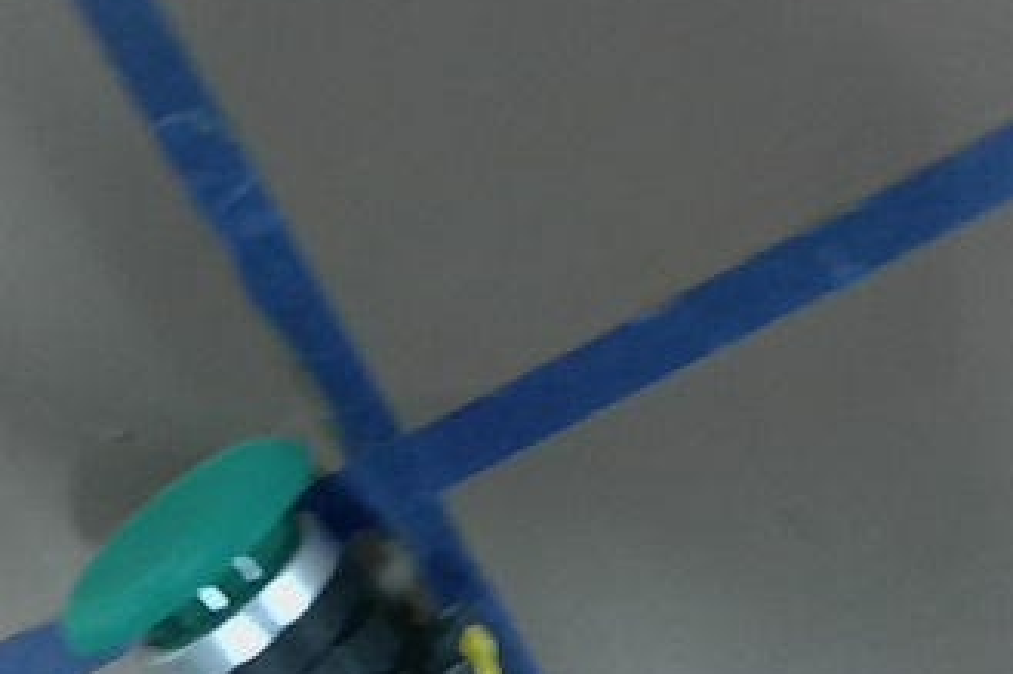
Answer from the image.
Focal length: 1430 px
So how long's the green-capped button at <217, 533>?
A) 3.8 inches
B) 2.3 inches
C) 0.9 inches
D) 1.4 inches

D) 1.4 inches

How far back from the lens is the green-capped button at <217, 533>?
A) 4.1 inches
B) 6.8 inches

B) 6.8 inches

